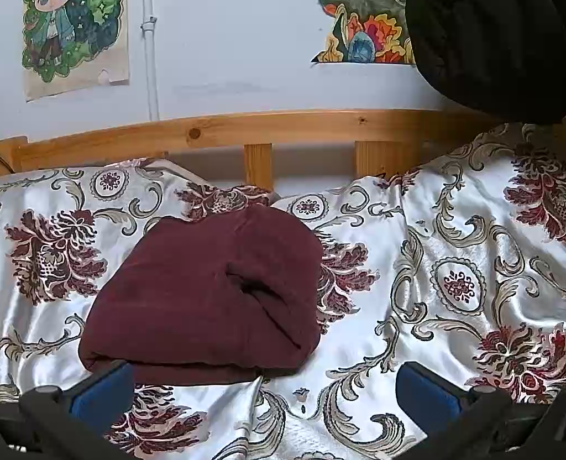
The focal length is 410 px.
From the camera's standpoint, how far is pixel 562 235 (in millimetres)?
416

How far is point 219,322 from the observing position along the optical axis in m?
0.350

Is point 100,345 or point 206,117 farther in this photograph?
point 206,117

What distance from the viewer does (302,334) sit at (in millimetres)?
349

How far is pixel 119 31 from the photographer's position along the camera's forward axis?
69.8cm

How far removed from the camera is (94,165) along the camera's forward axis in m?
0.710

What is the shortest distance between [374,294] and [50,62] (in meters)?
0.775

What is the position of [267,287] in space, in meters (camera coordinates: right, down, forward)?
(-0.014, 0.053, 0.374)

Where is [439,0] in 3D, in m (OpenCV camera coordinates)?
(0.188, -0.278, 0.411)

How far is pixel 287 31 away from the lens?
69.8cm

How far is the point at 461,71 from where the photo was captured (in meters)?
0.431

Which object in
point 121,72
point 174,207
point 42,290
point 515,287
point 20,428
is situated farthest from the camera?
point 121,72

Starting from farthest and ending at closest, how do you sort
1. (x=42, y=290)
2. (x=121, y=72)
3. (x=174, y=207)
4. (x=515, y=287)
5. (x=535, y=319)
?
(x=121, y=72) > (x=174, y=207) > (x=42, y=290) > (x=515, y=287) > (x=535, y=319)

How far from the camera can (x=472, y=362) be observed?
0.326 m

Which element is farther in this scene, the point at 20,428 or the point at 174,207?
the point at 174,207

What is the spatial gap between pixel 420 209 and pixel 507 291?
19.6 cm

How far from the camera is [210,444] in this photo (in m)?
0.268

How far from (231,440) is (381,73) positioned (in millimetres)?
664

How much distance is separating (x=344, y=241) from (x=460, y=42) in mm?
289

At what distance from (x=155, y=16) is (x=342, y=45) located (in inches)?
14.17

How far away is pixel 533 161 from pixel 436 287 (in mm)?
252

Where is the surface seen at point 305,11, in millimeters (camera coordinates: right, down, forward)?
(46, -406, 684)
